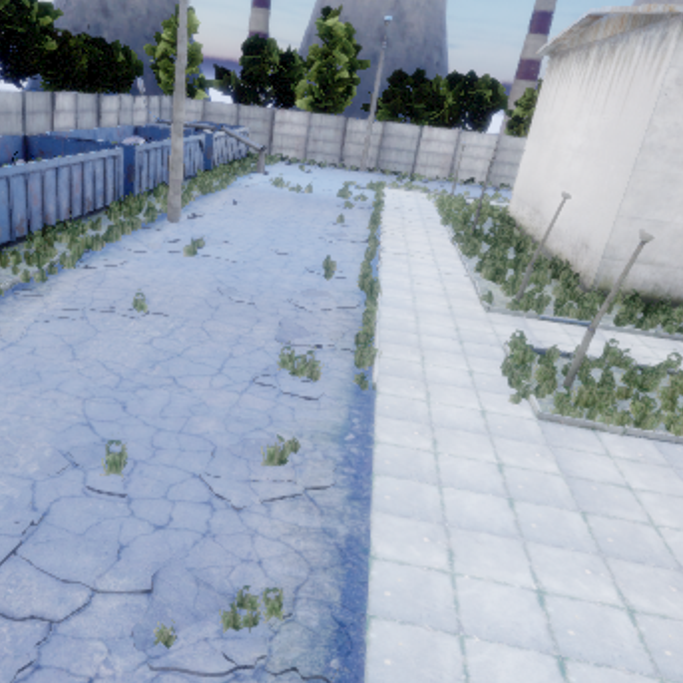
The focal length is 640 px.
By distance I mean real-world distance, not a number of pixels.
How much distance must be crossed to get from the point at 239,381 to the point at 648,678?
25.3 ft

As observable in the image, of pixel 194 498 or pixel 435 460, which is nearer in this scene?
pixel 194 498

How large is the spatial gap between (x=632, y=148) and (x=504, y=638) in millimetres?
18680

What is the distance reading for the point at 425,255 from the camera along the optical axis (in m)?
25.1

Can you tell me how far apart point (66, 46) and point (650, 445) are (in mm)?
41226

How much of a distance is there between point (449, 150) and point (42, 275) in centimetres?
4276

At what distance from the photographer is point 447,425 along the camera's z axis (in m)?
11.6

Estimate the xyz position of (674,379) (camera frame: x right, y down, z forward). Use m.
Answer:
(7.01, 0.92, 14.98)

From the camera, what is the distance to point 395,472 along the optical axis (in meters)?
9.70

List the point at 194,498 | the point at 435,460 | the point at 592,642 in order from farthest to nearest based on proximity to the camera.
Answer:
the point at 435,460 > the point at 194,498 > the point at 592,642

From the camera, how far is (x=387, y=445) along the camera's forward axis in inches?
413

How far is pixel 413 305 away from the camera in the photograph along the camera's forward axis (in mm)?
18527

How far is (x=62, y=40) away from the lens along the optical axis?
40.4 metres

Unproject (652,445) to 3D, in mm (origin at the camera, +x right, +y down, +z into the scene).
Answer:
(5430, 1929, 12226)

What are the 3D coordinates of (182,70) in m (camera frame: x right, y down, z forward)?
(-5.80, -9.47, 23.00)

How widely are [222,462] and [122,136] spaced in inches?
1268

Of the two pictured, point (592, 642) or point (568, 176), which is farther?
point (568, 176)

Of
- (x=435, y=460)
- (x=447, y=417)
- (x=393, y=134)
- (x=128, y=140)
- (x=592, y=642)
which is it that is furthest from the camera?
(x=393, y=134)

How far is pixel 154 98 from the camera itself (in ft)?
159

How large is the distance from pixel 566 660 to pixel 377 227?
23.9 meters

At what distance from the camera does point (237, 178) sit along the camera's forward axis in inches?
1560

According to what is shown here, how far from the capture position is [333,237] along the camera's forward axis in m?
26.1

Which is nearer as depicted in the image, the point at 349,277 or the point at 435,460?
the point at 435,460
